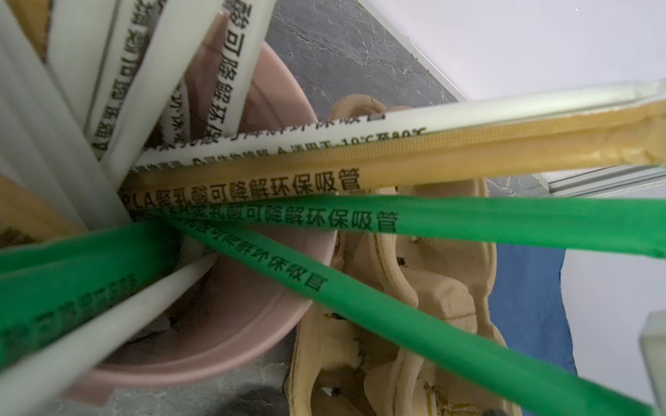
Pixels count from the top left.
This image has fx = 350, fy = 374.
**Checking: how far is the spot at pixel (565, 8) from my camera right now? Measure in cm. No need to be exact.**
36

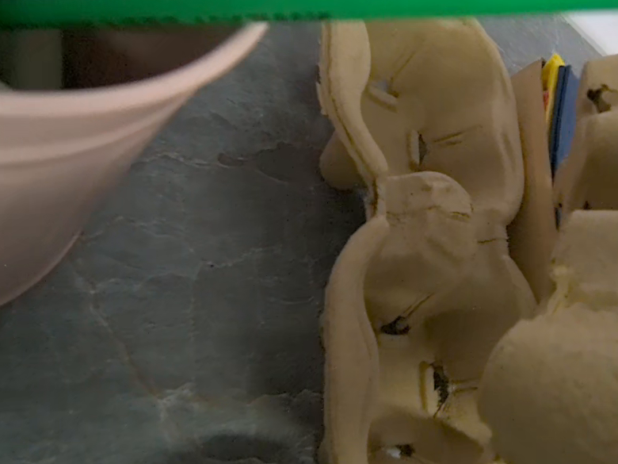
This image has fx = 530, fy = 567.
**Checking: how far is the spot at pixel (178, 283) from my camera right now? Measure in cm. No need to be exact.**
19

